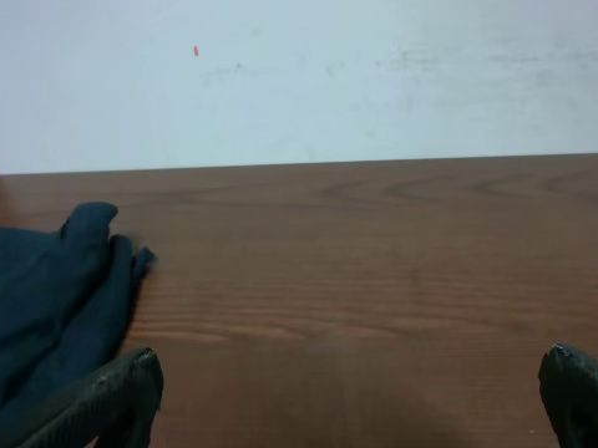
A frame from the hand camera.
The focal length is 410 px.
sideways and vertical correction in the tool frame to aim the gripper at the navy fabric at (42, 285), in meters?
To line the gripper up with the navy fabric at (42, 285) in its own frame, it should move 0.241 m to the left and 0.108 m down.
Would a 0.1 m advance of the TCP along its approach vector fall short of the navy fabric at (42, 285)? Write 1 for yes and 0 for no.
1
